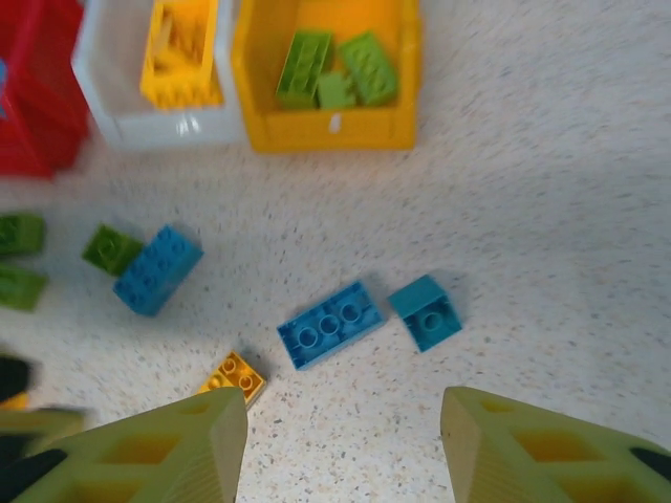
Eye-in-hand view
How far is the long blue brick located at (330, 324) from where the picture was taken?

approximately 26.8 cm

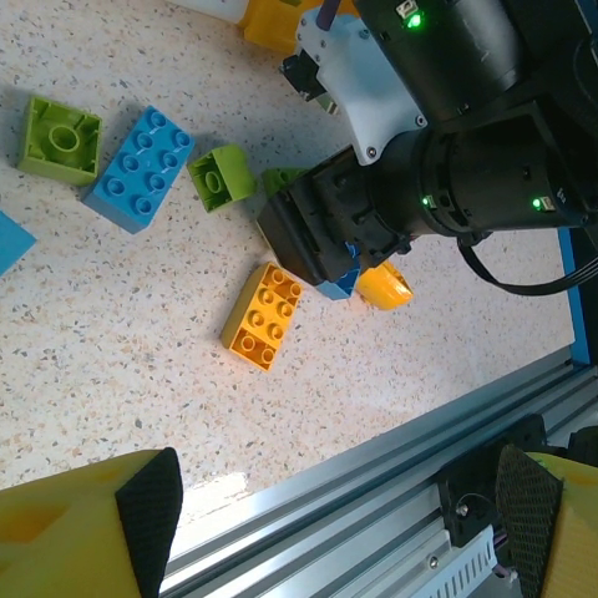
How far is the orange brick located at (263, 317) from where the picture was taken?

approximately 29.7 cm

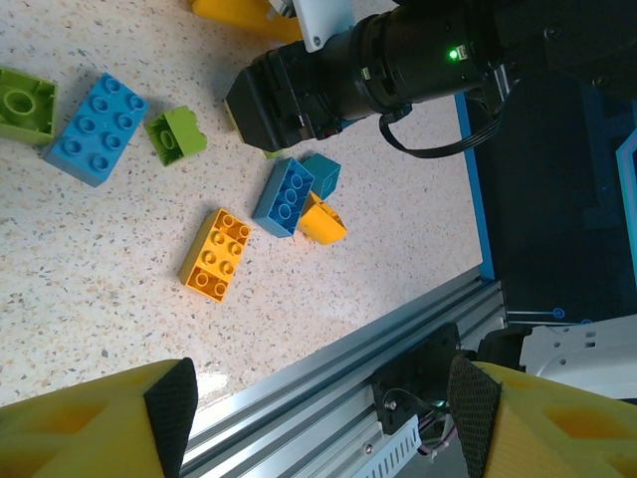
How far is the orange lego located at (214, 255) from where the picture was taken?

approximately 27.5 cm

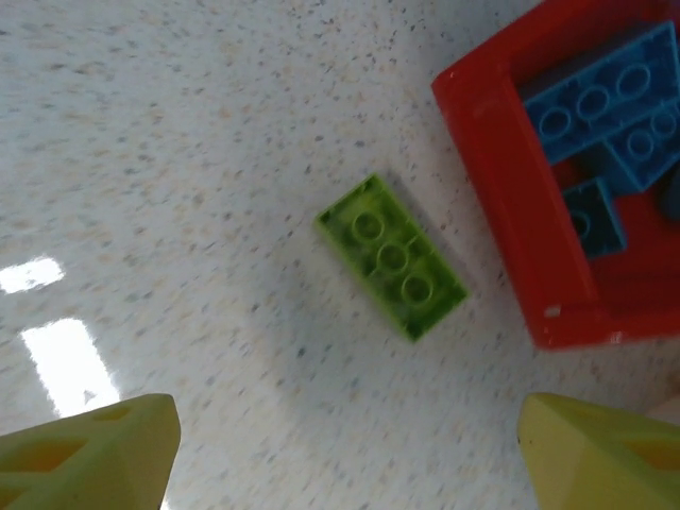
How far is the red container located at (508, 217) from where the picture was taken?

approximately 16.3 cm

